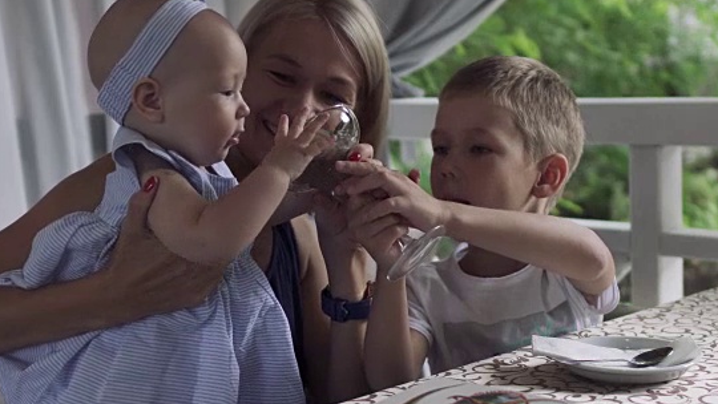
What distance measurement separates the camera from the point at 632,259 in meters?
2.39

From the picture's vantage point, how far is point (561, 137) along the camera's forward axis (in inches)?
65.6

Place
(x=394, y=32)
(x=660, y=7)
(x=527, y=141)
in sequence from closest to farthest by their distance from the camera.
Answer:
(x=527, y=141) → (x=394, y=32) → (x=660, y=7)

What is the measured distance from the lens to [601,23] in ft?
18.6

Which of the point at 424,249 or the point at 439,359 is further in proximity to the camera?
the point at 439,359

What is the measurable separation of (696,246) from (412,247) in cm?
116

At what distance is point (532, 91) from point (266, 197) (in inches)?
23.5

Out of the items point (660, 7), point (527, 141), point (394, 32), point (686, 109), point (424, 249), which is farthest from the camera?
point (660, 7)

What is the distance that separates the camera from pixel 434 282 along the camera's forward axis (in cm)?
164

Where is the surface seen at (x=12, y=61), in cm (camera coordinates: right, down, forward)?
(-69, -28, 221)

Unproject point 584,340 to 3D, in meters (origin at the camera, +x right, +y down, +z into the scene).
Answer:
(0.27, 0.16, 1.31)

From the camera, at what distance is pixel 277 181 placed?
3.89 ft

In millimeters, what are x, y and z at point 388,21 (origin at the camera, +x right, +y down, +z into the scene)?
(77, -464, 2859)

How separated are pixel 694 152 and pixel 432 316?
4144 mm

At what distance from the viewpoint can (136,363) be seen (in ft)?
4.32

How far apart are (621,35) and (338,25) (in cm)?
428

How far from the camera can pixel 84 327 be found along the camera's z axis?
135 cm

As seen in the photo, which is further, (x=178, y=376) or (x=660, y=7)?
(x=660, y=7)

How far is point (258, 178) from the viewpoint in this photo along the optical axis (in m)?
1.19

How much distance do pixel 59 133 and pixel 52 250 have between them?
0.93 m

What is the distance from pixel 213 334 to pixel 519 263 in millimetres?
506

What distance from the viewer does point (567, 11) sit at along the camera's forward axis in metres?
5.68
